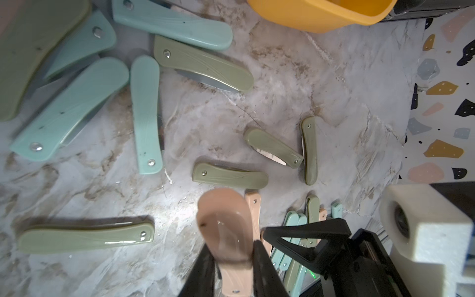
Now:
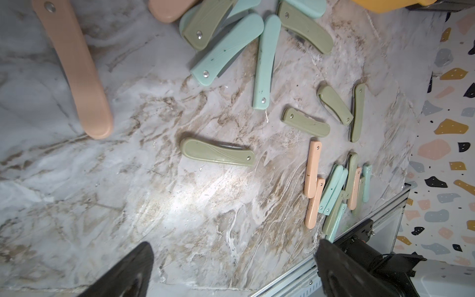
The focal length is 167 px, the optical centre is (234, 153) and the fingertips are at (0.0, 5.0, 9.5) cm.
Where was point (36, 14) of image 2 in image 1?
out of view
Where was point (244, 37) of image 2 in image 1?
[95, 90]
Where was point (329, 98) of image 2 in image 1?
[260, 142]
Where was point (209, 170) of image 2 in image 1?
[85, 255]
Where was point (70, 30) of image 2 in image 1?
out of view
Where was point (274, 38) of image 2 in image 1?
[151, 85]
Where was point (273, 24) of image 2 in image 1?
[144, 68]
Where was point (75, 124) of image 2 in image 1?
out of view
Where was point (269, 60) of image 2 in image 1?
[147, 114]
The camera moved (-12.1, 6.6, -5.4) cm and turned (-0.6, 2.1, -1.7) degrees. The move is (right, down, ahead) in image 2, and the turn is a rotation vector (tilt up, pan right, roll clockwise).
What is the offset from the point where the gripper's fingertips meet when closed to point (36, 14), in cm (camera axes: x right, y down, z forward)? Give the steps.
Match in image 1: out of view, so can't triangulate
Depth by eye ≈ 11.5 cm
Right of the camera ≈ -13.6 cm
Down from the camera ≈ -9.0 cm
Offset = (right, down, depth) - fingertips = (-13.6, -9.0, 11.5) - (0.0, 5.0, 9.5) = (-13.6, -14.0, 2.0) cm
Between the fingers? no
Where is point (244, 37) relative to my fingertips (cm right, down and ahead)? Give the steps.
Match in image 1: (95, 90)
Lens distortion: small
Without the rotation = (95, 90) rotated by (0.6, -2.1, 1.7) degrees = (86, 82)
Shift in x = 86 - 244 = -158 px
Pixels from centre = 86 - 234 = -148 px
Depth = (focal length · move right - pixels from centre · move ahead) / shift = (167 · (-12.1) - (-148) · (-5.4)) / (-158) = (-2020.7 - 799.2) / (-158) = -2819.9 / (-158) = 17.8 cm
Right of the camera ≈ 1.0 cm
Down from the camera ≈ -11.7 cm
Offset = (right, down, depth) - fingertips = (1.0, -11.7, 17.8) - (0.0, 5.0, 9.5) = (1.0, -16.7, 8.3) cm
Between the fingers? no
